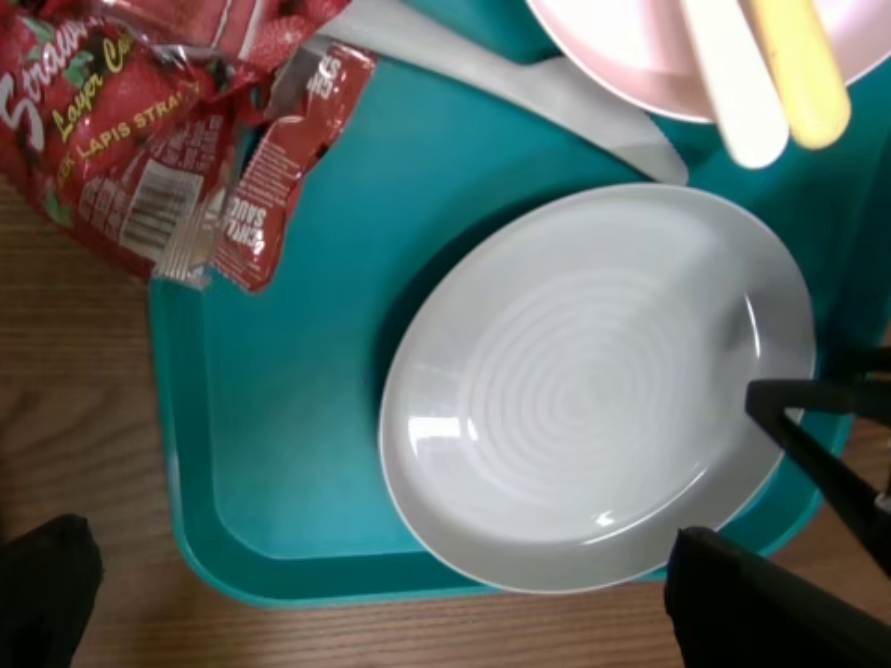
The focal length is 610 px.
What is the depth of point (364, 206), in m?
0.22
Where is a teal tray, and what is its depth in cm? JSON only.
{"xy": [446, 164], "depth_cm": 22.0}
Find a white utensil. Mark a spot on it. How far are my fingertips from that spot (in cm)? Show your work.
Where the fingertips would meet: at (378, 548), depth: about 9.5 cm
White utensil: at (743, 95), depth: about 19.4 cm
Forward = object depth - fingertip depth = 19.4 - 9.5 = 9.9 cm
Right of the fingertips: about 11.7 cm
Down from the fingertips: about -11.2 cm
Straight-line distance = sqrt(forward^2 + right^2 + down^2) = sqrt(9.9^2 + 11.7^2 + (-11.2)^2) = 19.0 cm
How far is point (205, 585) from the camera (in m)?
0.28
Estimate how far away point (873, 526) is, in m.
0.20
